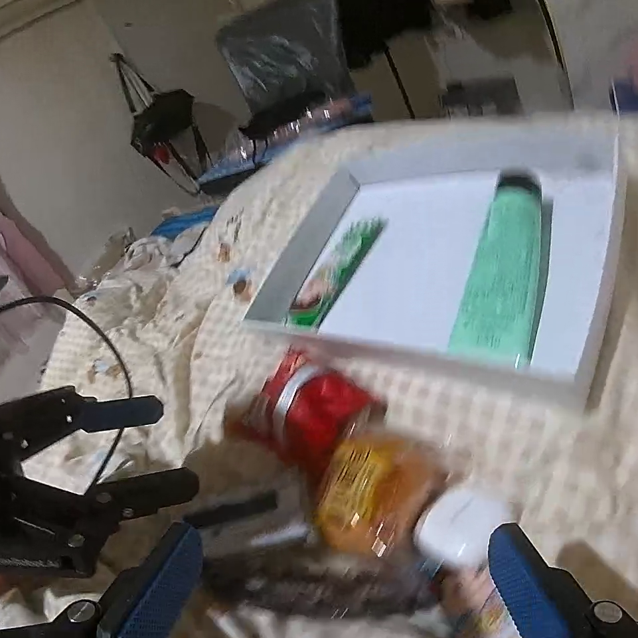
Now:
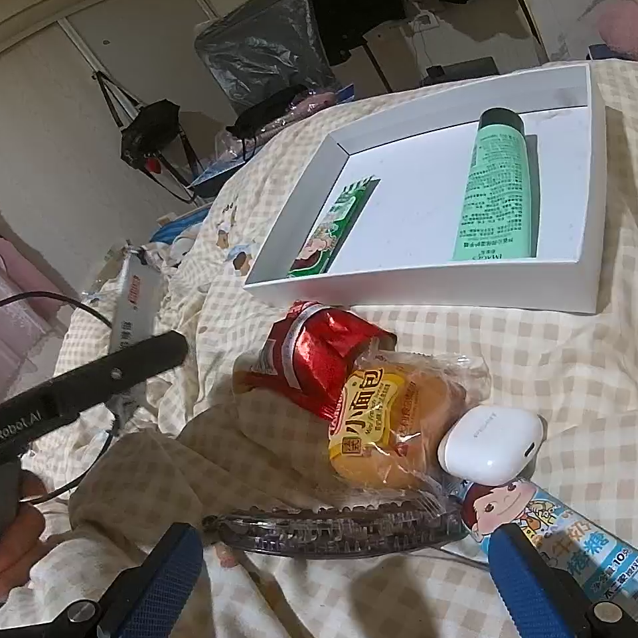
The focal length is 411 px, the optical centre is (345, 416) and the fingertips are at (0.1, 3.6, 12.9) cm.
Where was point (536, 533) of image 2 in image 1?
[495, 622]
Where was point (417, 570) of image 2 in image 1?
out of view
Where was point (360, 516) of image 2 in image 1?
[339, 584]
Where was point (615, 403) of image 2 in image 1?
[586, 505]
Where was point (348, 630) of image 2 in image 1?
out of view
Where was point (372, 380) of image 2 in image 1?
[360, 457]
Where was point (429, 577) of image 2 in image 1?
out of view
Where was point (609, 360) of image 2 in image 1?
[589, 462]
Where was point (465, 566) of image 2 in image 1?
out of view
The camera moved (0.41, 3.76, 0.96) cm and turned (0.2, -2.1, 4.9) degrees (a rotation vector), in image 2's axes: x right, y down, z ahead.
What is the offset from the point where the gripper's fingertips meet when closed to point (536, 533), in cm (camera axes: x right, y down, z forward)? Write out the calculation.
Same point in image 1: (495, 622)
Lens distortion: too large to triangulate
Estimated depth ~ 13.9 cm
Right of the camera ~ 7.3 cm
Down from the camera ~ 4.5 cm
Offset = (right, down, depth) - fingertips = (7.3, 4.5, 13.9) - (0.1, 3.6, 12.9) = (7.2, 0.9, 1.0) cm
Would the fingertips close on that exact spot? no
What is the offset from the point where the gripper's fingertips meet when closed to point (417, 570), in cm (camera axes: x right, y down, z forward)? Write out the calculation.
Same point in image 1: out of view, so can't triangulate
Estimated depth ~ 15.0 cm
Right of the camera ~ 2.8 cm
Down from the camera ~ 6.0 cm
Offset = (right, down, depth) - fingertips = (2.8, 6.0, 15.0) - (0.1, 3.6, 12.9) = (2.7, 2.4, 2.1) cm
Would the fingertips close on that exact spot? no
